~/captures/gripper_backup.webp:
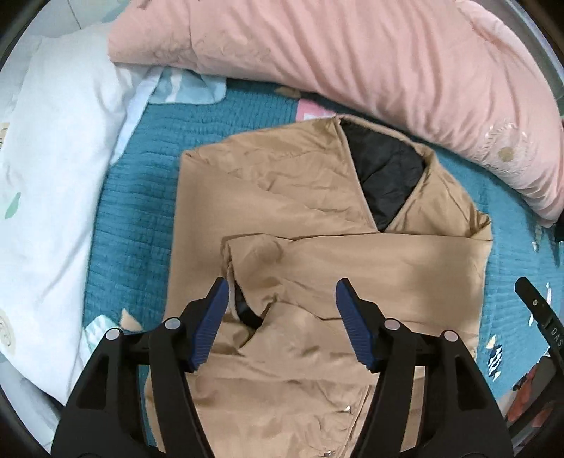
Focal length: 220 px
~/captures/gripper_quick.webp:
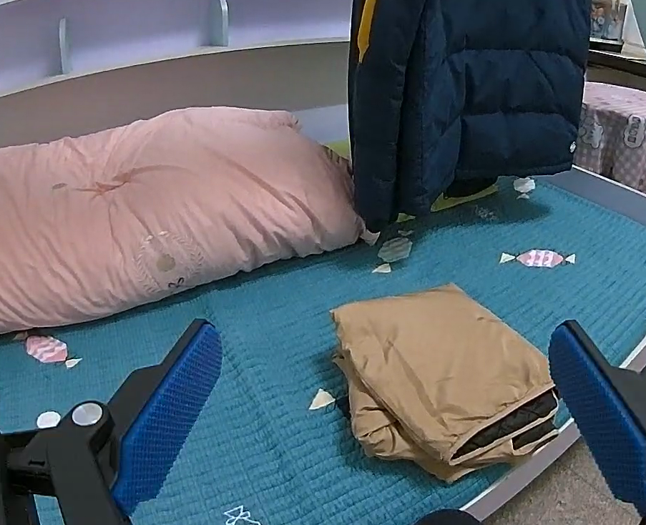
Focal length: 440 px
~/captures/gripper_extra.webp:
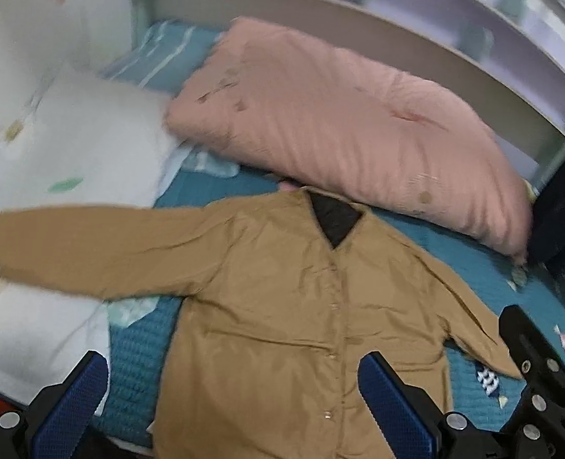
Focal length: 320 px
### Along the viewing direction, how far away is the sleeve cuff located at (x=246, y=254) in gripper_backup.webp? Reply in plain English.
The camera is separated from the sleeve cuff located at (x=246, y=254) in gripper_backup.webp by 0.20 metres.

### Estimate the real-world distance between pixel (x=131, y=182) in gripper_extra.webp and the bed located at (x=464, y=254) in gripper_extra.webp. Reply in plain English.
Measured in 3D, the distance from pixel (x=131, y=182) in gripper_extra.webp to the bed located at (x=464, y=254) in gripper_extra.webp is 0.83 metres.

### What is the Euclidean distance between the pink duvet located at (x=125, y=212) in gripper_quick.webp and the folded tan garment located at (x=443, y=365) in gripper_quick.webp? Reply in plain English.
From the pink duvet located at (x=125, y=212) in gripper_quick.webp to the folded tan garment located at (x=443, y=365) in gripper_quick.webp it is 0.60 metres.

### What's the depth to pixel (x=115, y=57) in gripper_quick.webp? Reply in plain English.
The distance from the camera to pixel (x=115, y=57) in gripper_quick.webp comes out to 1.07 metres.

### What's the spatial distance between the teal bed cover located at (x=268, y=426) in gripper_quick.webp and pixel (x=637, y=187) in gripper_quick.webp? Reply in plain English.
The distance of the teal bed cover located at (x=268, y=426) in gripper_quick.webp from pixel (x=637, y=187) in gripper_quick.webp is about 1.05 metres.

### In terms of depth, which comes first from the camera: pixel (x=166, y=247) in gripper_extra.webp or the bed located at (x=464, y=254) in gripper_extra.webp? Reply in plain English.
Pixel (x=166, y=247) in gripper_extra.webp and the bed located at (x=464, y=254) in gripper_extra.webp differ in depth, and the closer of them is pixel (x=166, y=247) in gripper_extra.webp.

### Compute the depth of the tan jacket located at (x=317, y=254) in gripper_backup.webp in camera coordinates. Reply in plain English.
Relative to the camera, the tan jacket located at (x=317, y=254) in gripper_backup.webp sits at a depth of 0.22 metres.

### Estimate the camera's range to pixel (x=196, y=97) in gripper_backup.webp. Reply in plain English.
From the lens, pixel (x=196, y=97) in gripper_backup.webp is about 0.26 metres away.

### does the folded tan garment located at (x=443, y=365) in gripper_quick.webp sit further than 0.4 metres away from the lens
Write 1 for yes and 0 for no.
1

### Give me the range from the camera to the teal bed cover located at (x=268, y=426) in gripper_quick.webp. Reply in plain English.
The distance between the lens and the teal bed cover located at (x=268, y=426) in gripper_quick.webp is 0.57 metres.

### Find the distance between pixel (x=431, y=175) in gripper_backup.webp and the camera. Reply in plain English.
Pixel (x=431, y=175) in gripper_backup.webp sits 0.24 metres from the camera.

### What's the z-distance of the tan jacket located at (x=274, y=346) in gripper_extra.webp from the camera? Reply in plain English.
The tan jacket located at (x=274, y=346) in gripper_extra.webp has a depth from the camera of 0.45 metres.

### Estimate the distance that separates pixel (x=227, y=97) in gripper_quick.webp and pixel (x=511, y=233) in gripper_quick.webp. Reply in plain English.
Straight-line distance, pixel (x=227, y=97) in gripper_quick.webp to pixel (x=511, y=233) in gripper_quick.webp: 0.91 metres.

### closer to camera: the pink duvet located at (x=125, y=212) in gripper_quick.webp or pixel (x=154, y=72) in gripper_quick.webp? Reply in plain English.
Between the pink duvet located at (x=125, y=212) in gripper_quick.webp and pixel (x=154, y=72) in gripper_quick.webp, the one more in the foreground is the pink duvet located at (x=125, y=212) in gripper_quick.webp.

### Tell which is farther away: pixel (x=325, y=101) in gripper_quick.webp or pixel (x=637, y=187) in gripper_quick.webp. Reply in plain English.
Comparing pixel (x=637, y=187) in gripper_quick.webp and pixel (x=325, y=101) in gripper_quick.webp, the more distant object is pixel (x=325, y=101) in gripper_quick.webp.

